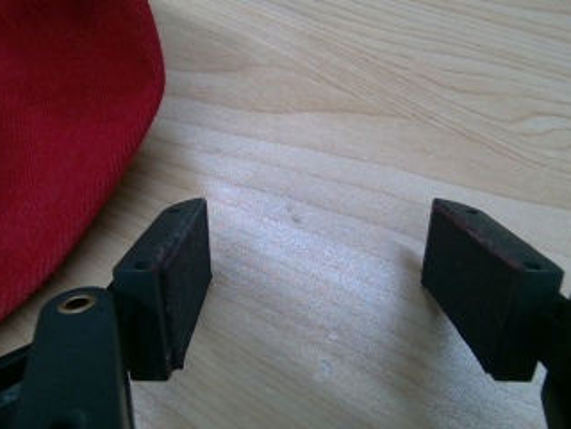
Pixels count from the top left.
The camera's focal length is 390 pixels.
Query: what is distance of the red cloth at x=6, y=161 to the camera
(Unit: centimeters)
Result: 12.6 cm.
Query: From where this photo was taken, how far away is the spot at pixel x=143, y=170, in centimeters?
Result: 12.6 cm.
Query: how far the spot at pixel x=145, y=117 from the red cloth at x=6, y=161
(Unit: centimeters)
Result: 5.0 cm.
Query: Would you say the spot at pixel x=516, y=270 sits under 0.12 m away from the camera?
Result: Yep.
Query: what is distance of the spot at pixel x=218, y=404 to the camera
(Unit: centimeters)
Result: 9.4 cm.
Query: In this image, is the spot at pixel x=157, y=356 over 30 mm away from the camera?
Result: Yep.
